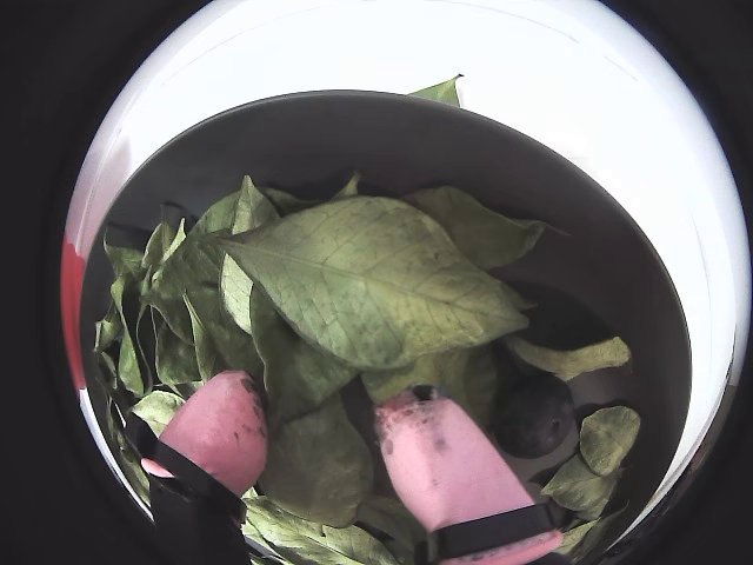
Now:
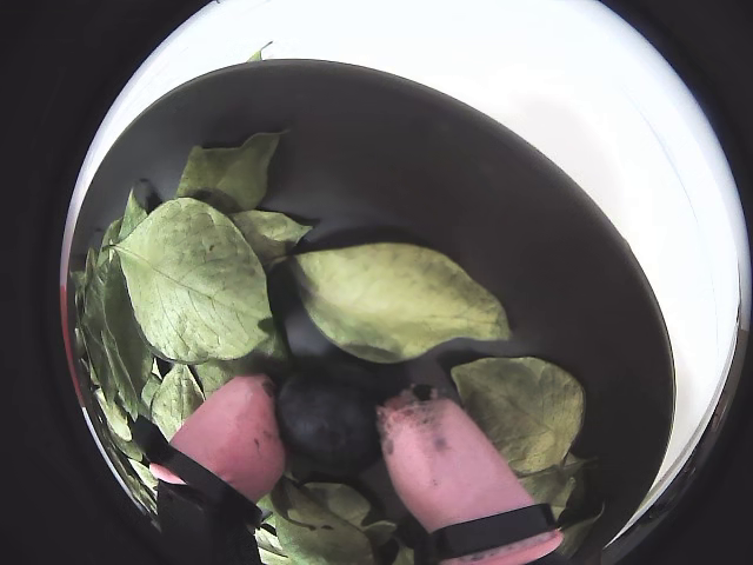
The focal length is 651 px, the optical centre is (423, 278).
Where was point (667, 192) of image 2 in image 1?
out of view
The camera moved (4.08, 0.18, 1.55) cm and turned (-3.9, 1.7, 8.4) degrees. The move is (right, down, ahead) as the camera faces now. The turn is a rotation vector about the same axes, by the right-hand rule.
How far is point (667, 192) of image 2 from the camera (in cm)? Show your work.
Same point in image 1: out of view, so can't triangulate
Depth by eye ≈ 12.7 cm
